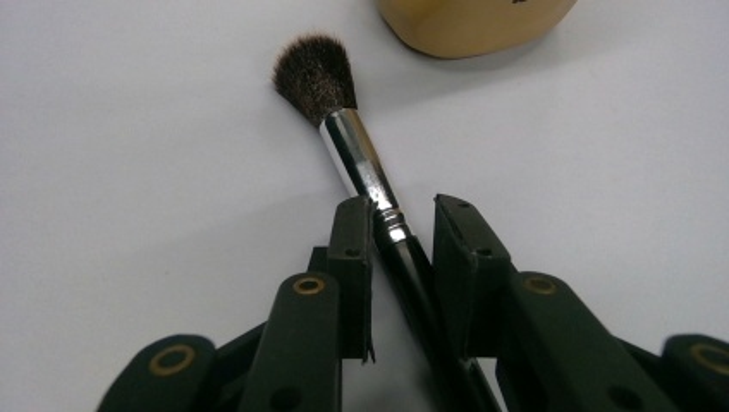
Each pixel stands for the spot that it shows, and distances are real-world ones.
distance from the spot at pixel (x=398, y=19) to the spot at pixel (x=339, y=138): 6.1 cm
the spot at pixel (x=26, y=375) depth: 9.6 cm
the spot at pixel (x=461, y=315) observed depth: 7.7 cm
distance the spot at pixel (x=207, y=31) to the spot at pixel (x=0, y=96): 7.1 cm
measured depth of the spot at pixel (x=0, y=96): 12.6 cm
